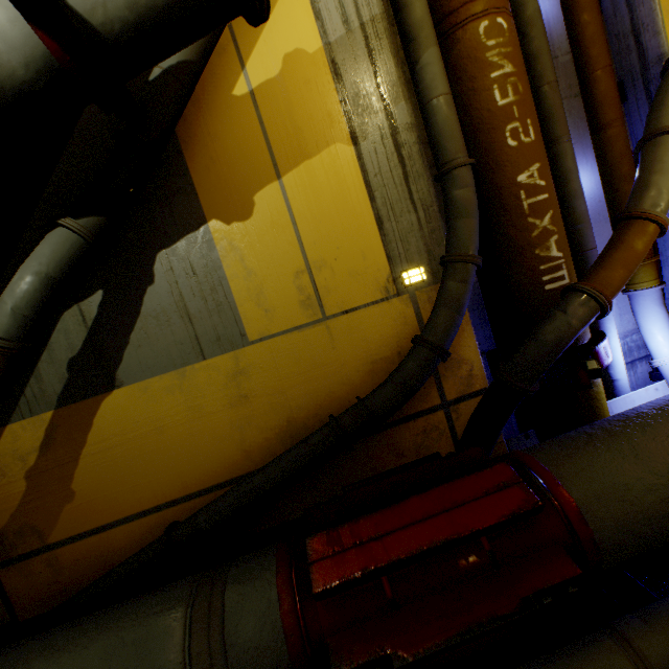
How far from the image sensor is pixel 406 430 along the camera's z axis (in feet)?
9.69

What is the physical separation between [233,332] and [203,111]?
5.69 feet

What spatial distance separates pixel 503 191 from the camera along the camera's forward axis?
269 cm

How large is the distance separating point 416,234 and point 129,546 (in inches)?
139

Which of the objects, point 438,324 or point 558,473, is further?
point 438,324

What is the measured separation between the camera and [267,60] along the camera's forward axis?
262 cm

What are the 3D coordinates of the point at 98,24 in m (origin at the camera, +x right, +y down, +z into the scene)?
(-1.03, -1.36, 1.47)

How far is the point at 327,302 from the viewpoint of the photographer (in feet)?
9.19

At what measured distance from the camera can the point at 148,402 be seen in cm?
270

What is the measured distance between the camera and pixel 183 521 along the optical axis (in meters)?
2.59

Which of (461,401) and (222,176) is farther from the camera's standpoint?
(461,401)

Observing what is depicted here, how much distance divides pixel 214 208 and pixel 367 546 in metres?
2.56

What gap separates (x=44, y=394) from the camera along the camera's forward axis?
2.61m

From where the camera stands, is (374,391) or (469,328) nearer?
(374,391)

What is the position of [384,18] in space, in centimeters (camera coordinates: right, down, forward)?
(40, -254, 269)

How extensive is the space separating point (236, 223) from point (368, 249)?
1.09 m

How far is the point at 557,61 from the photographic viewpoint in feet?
10.9

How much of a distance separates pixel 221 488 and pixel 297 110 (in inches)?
124

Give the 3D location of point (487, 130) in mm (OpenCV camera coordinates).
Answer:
(1208, -1612, 2639)

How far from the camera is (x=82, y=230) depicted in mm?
2045

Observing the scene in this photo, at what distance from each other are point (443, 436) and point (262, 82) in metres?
3.30
